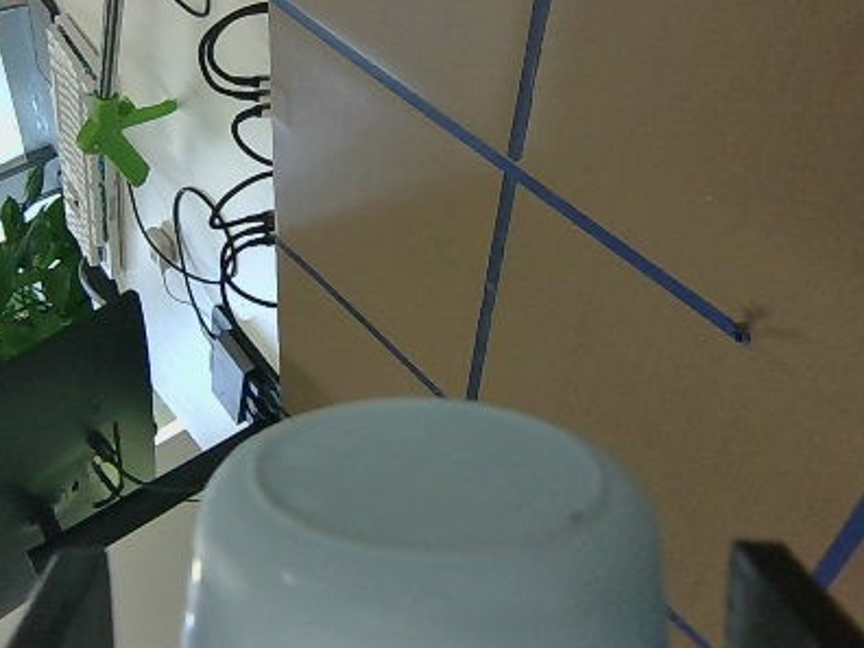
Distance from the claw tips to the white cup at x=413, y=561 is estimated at 5 centimeters.
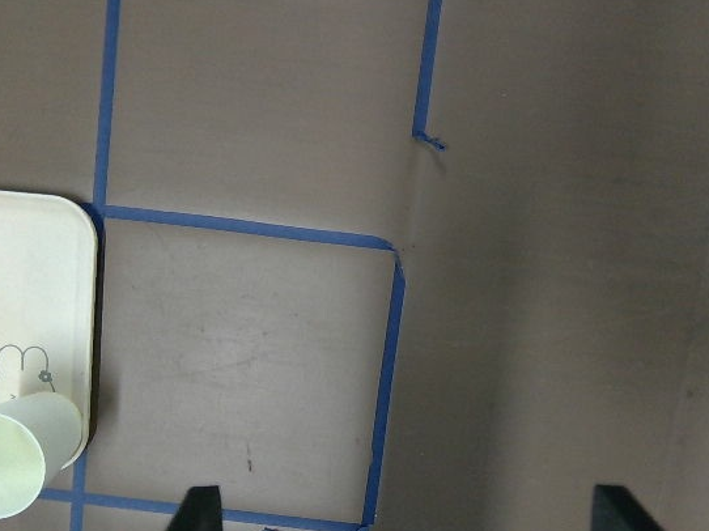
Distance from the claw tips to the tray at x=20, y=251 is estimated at 43 centimeters.
